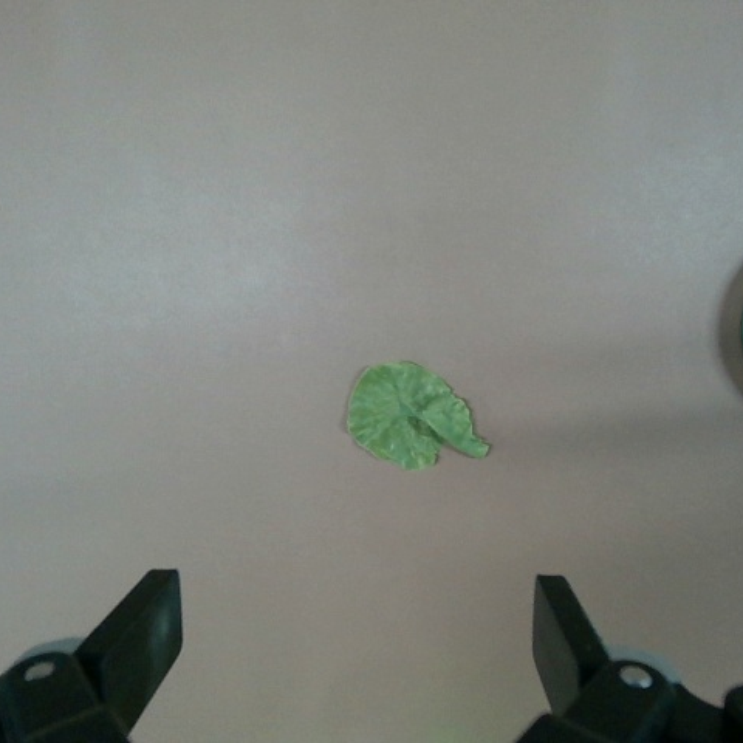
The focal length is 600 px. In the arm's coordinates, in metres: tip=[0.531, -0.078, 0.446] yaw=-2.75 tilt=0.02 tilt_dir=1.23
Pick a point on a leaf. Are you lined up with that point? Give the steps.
Leaf: pixel (403, 414)
Where the gripper would land: (393, 394)
Error right in the image ~ 0.009 m
Error up in the image ~ -0.020 m
Image right, in the arm's axes = (cos(yaw), sin(yaw)) = (cos(-2.75), sin(-2.75)) = (-0.924, -0.382)
Image up, in the arm's axes = (-sin(yaw), cos(yaw)) = (0.382, -0.924)
Move = error right * image right + error up * image up = 0.009 * (-0.924, -0.382) + (-0.020) * (0.382, -0.924) = (-0.016, 0.015) m
Target = tip + move = (0.531, -0.078) + (-0.016, 0.015) = (0.515, -0.063) m
Distance to move = sqrt((-0.016)**2 + 0.015**2) = 0.022 m
Lined up (within 0.02 m)? 0.022 >= 0.02, so no
